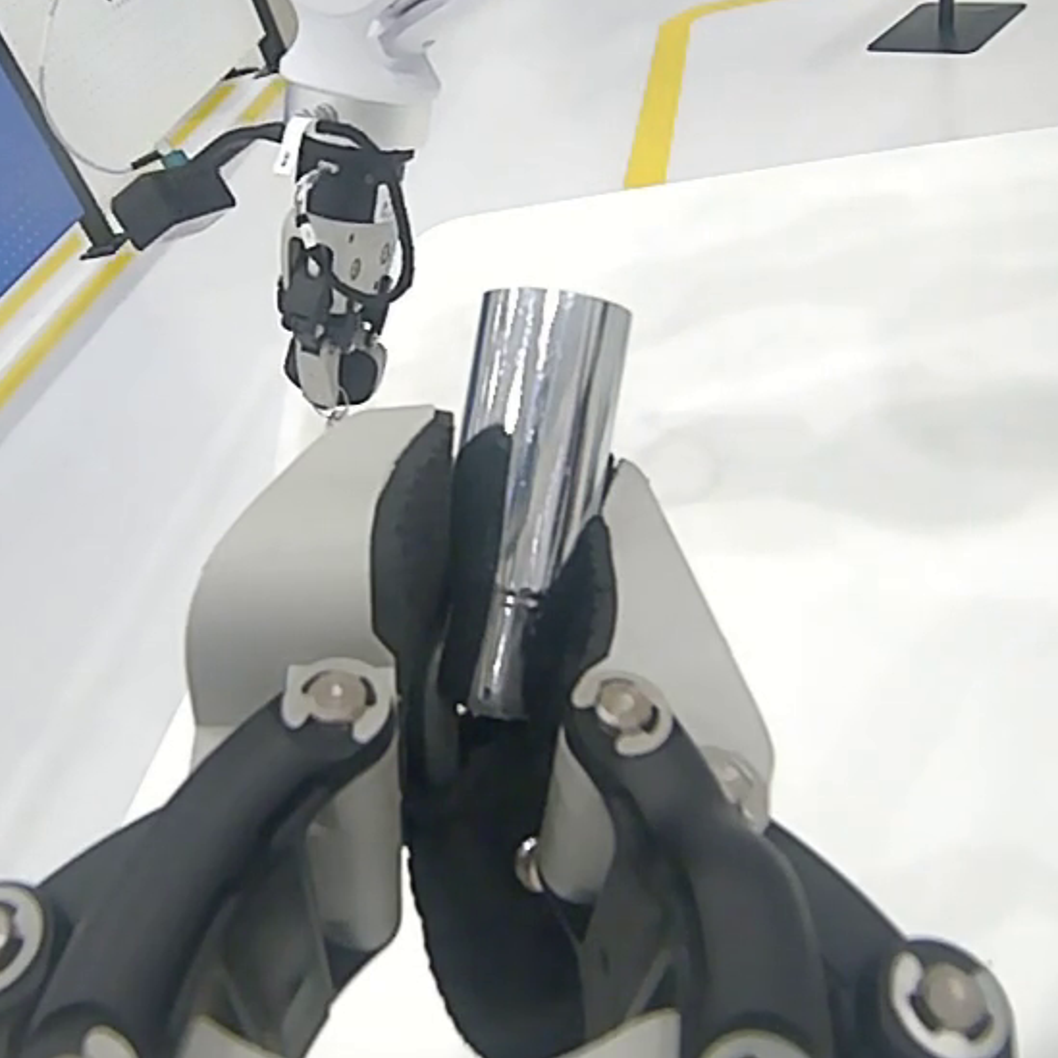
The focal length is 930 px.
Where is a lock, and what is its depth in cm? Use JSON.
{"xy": [540, 478], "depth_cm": 11.5}
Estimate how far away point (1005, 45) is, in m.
2.130
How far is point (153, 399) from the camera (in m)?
2.118
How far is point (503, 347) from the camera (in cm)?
11.8
